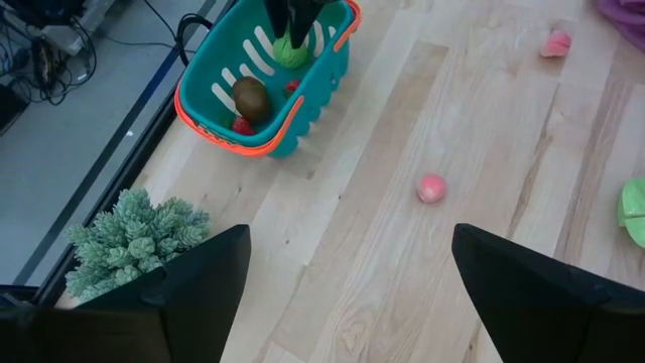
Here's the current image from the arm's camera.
Turned upside down, would this picture show the green ball located at (289, 56) on the gripper's right?
Answer:
Yes
Suppose a toss meant for the green ball located at (289, 56) hit the pink-red ball located at (430, 188) instead. Did it go wide to the left or right of the target, as seen by the camera?
Answer:
Right
